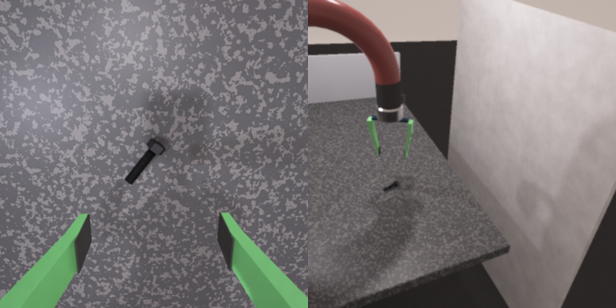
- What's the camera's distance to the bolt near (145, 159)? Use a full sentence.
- Seen from the camera, the bolt near (145, 159) lies at a depth of 23.4 centimeters.
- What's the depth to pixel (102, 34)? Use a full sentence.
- From where the picture was taken, pixel (102, 34) is about 21.0 centimeters away.
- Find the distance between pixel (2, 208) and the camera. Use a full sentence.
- The picture puts pixel (2, 208) at a depth of 25.8 centimeters.
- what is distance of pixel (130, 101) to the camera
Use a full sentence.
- The distance between the lens and pixel (130, 101) is 22.7 centimeters.
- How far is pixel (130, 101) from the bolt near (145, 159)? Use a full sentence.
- Pixel (130, 101) and the bolt near (145, 159) sit about 5.5 centimeters from each other.
